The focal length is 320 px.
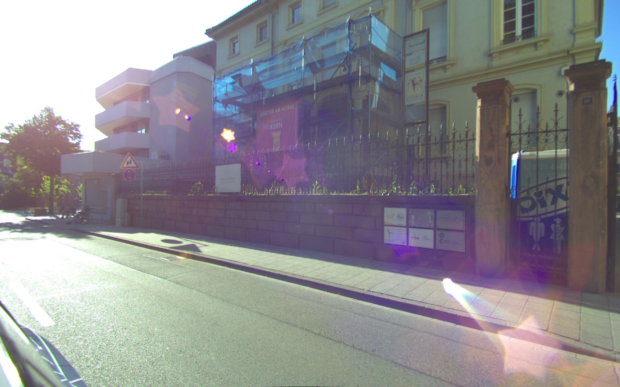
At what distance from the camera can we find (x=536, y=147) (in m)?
5.85

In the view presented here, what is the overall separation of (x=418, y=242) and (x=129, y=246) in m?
8.84

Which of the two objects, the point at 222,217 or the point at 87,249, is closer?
the point at 87,249

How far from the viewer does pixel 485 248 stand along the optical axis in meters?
5.80

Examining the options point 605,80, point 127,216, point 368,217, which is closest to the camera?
point 605,80

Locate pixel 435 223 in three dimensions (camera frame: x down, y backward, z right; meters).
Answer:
(0.61, -6.42, 2.59)

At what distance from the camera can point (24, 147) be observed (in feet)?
94.3

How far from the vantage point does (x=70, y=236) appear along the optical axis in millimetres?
12895

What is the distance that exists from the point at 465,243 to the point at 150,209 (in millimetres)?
13984

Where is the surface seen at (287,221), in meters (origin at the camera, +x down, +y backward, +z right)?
(0.82, -9.26, -0.51)

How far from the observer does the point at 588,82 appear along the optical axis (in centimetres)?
495

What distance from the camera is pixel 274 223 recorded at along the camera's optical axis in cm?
965

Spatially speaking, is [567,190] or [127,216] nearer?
[567,190]

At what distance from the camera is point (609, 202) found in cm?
480

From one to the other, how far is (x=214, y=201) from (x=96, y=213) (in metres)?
16.9

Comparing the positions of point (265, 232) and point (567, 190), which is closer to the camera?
point (567, 190)

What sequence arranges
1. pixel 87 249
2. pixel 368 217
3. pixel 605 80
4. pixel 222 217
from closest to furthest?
1. pixel 605 80
2. pixel 368 217
3. pixel 87 249
4. pixel 222 217

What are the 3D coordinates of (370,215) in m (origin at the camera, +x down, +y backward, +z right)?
(0.51, -7.48, 1.52)

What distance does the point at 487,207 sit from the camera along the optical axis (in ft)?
19.0

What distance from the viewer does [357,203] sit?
7705 mm

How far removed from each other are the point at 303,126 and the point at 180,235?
20.2ft

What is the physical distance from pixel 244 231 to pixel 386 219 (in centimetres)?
518

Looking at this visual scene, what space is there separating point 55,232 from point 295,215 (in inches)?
486
